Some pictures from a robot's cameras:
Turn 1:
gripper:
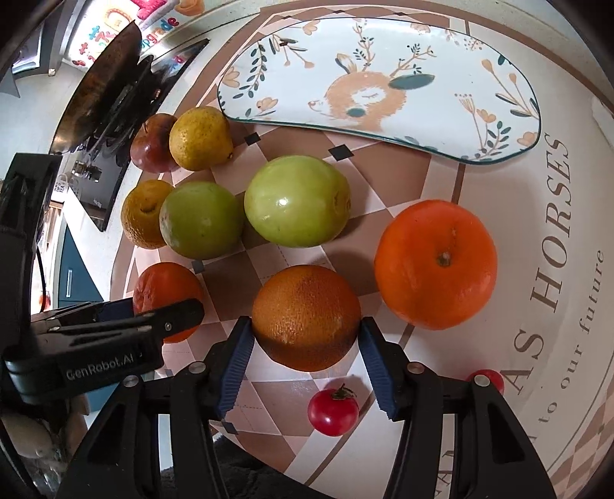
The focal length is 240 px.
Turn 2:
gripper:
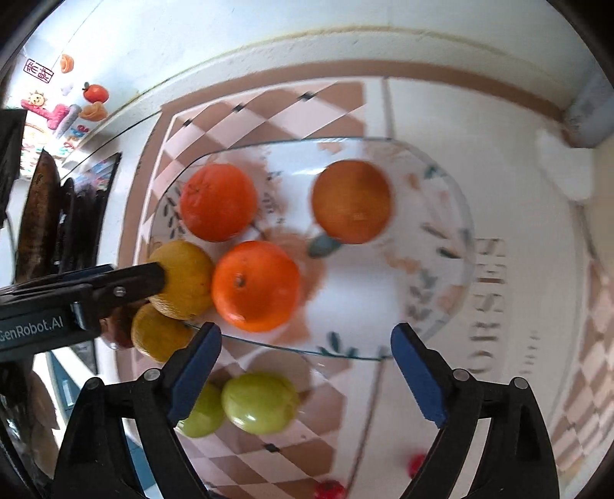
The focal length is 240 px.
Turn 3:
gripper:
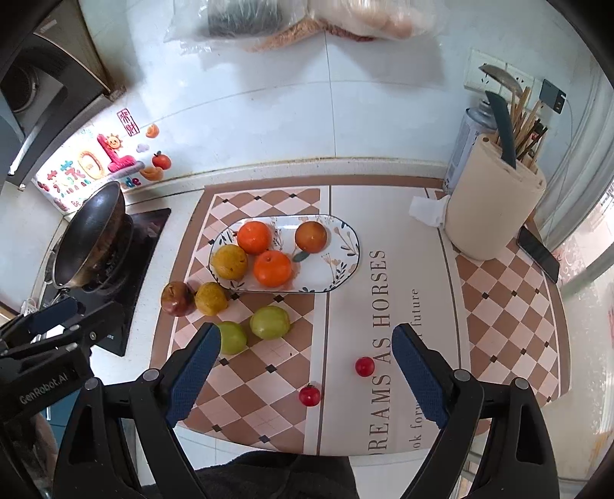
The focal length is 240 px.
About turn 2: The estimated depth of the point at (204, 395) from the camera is 6.5 inches.
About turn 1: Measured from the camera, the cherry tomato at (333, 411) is 4.5 inches away.
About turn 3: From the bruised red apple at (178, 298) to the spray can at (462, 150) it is 23.8 inches.
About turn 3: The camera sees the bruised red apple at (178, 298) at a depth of 14.6 inches.
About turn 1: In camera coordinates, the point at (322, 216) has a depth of 4.4 inches.
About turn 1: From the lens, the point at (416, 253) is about 3.5 inches away.
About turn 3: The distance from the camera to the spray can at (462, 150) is 13.9 inches.
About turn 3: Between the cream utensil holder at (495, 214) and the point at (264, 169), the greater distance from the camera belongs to the point at (264, 169).
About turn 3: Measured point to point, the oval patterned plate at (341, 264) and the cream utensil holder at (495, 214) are 11.1 inches apart.
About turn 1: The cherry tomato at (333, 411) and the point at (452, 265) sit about 3.9 inches from each other.
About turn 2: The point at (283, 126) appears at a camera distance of 8.3 inches.
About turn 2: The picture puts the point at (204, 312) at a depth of 7.0 inches.
